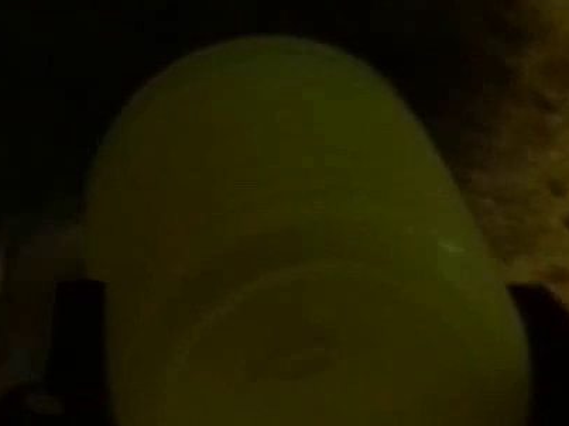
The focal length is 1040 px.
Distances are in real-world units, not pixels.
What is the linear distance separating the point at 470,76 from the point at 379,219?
0.20 meters

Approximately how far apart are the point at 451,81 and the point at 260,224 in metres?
0.20

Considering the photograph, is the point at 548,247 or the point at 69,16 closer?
the point at 69,16

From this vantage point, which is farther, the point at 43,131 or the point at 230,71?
the point at 43,131

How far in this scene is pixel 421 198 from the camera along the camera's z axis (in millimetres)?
164

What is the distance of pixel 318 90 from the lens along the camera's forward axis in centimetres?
18.3

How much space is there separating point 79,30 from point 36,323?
0.11 meters

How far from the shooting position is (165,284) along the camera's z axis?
15.0 cm

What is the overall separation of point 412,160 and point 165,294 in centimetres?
5.0

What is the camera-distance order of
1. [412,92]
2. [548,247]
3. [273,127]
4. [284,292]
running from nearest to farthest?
[284,292] < [273,127] < [412,92] < [548,247]

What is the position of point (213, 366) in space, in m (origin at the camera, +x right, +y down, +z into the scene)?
(-0.010, 0.022, 0.148)

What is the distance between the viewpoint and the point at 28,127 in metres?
0.33

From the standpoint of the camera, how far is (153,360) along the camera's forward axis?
148 millimetres

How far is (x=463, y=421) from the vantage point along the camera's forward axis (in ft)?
0.51

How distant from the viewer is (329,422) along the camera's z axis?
0.501 ft

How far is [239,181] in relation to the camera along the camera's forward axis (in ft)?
0.53

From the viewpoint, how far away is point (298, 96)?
0.18m

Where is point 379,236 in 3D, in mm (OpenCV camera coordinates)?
(13, 3, 150)

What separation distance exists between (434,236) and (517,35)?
0.655ft

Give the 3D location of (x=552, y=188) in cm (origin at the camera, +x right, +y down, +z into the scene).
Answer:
(8.8, -0.8, 37.1)

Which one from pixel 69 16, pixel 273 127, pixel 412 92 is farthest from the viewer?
pixel 412 92

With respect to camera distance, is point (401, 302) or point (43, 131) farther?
point (43, 131)
